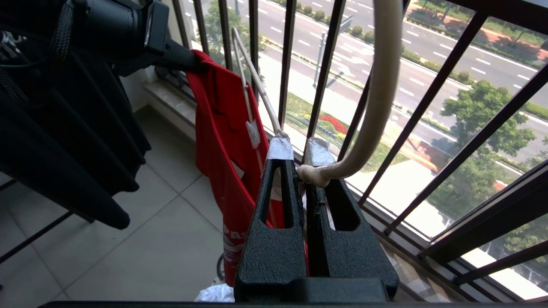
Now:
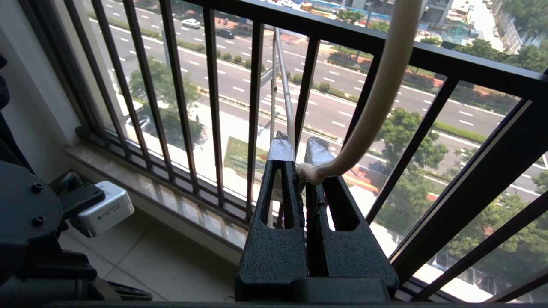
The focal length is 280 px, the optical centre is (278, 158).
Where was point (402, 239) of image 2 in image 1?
[451, 223]
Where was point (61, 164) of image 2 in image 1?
[141, 98]
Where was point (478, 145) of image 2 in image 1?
out of view
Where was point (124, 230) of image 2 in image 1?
[188, 164]
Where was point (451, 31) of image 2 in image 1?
out of view
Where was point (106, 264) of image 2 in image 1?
[171, 191]
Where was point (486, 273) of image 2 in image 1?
[544, 277]
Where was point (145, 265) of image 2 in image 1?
[202, 198]
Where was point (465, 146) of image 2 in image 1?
out of view
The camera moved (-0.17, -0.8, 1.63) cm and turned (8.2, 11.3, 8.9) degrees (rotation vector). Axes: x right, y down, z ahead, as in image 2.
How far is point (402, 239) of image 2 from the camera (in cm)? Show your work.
In image 1: (451, 223)
Lens distortion: small
With the camera's turn undone = (451, 223) rotated by (-8.2, -11.3, -8.9) degrees = (397, 236)
Disparity in x = 397 - 402 = -5 px, too small to triangulate
Depth by eye ≈ 87.8 cm
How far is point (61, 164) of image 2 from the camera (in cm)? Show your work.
In image 1: (141, 98)
Lens distortion: small
With the camera's turn undone = (141, 98) rotated by (-8.2, -11.3, -8.9) degrees = (62, 163)
Disparity in x = 62 - 61 = 1 px, too small to triangulate
Depth by eye ≈ 139.5 cm
